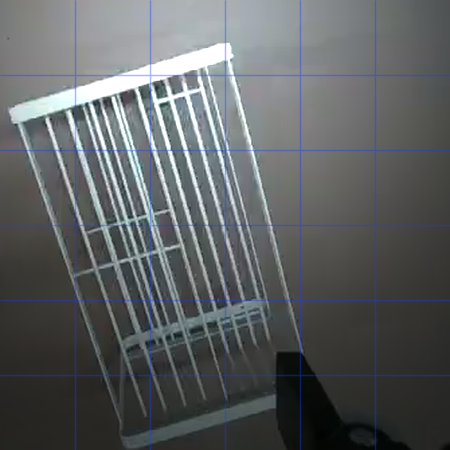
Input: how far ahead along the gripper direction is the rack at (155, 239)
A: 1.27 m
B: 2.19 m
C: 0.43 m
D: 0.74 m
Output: C: 0.43 m
